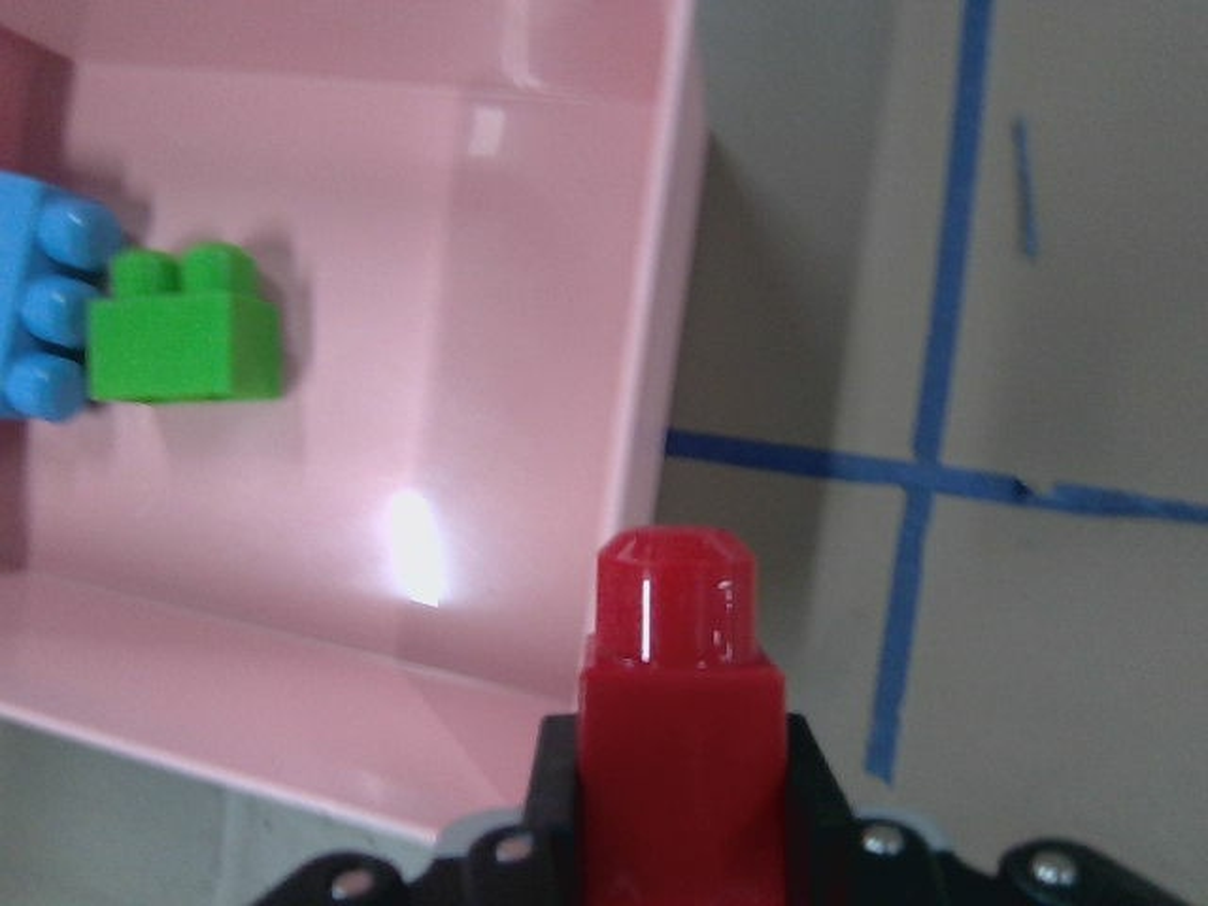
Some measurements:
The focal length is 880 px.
<question>Would it be correct to say the blue block @ [40, 299] sits farther from the lens than the red block @ [674, 725]?
A) yes
B) no</question>
<answer>A</answer>
<question>From the camera's view, which of the two is not the leftmost: the red block @ [674, 725] or the green block @ [187, 342]?
A) the red block
B) the green block</question>
<answer>A</answer>
<question>In a mirror-image copy of the picture, is the red block @ [674, 725] farther right than the green block @ [187, 342]?
A) no
B) yes</question>
<answer>A</answer>
<question>A scanner reads this picture one horizontal line at a time, beginning with the top line. Which of the blue block @ [40, 299] or the red block @ [674, 725] does it reach first?
A) the blue block
B) the red block</question>
<answer>A</answer>
